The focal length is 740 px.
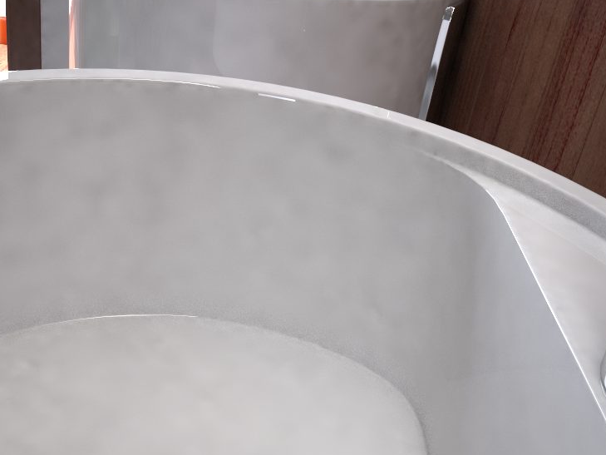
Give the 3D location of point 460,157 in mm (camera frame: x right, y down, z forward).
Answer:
(77, -34, 366)

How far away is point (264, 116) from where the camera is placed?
0.39 m

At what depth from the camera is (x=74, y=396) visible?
0.39m

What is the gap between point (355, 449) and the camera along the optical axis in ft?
1.29

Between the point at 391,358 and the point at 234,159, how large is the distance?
15 cm

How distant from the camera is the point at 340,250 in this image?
423 millimetres

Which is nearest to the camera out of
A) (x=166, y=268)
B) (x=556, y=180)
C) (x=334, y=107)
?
(x=556, y=180)

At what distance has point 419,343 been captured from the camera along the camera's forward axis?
414 mm

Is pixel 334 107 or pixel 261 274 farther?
pixel 261 274

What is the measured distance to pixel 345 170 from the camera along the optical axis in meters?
0.40

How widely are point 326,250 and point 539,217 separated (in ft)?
0.43

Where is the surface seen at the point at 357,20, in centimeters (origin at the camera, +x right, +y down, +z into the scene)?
(5, -17, 62)

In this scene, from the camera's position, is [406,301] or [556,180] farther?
[406,301]

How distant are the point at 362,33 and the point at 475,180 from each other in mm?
306

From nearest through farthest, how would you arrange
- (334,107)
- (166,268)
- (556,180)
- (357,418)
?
(556,180) → (334,107) → (357,418) → (166,268)

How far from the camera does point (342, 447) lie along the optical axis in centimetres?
39

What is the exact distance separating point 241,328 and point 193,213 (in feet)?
0.27

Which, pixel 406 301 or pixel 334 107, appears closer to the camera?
pixel 334 107

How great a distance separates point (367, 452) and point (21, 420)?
18 cm

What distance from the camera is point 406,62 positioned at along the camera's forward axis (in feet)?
2.21

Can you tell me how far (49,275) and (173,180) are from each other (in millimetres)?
91

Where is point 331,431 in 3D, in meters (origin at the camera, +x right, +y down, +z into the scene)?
(0.01, 0.11, 0.40)

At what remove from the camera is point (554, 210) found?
0.34 metres
